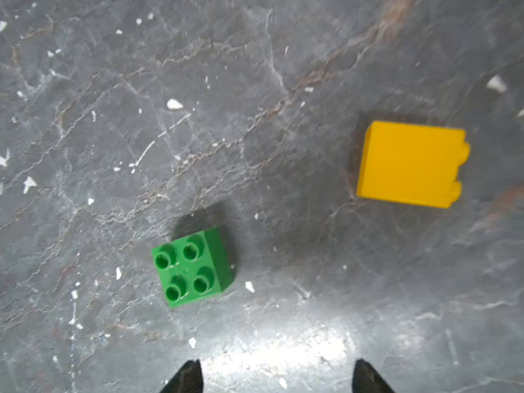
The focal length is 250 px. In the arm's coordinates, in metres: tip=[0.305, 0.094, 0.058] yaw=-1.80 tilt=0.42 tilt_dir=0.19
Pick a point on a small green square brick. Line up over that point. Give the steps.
Small green square brick: pixel (192, 267)
Going straight down, the gripper lands at: (297, 316)
Offset right in the image ≈ -0.050 m
Offset up in the image ≈ 0.028 m
Image right, in the arm's axes = (cos(yaw), sin(yaw)) = (cos(-1.80), sin(-1.80)) = (-0.227, -0.974)
Image up, in the arm's axes = (-sin(yaw), cos(yaw)) = (0.974, -0.227)
Move = offset right × image right + offset up × image up = -0.050 × (-0.227, -0.974) + 0.028 × (0.974, -0.227) = (0.039, 0.042) m
Goal = tip + move = (0.305, 0.094) + (0.039, 0.042) = (0.344, 0.136) m
Length of the move = √(0.039² + 0.042²) = 0.057 m
Lined up to begin with (within 0.02 m)? 0.057 ≥ 0.02, so no
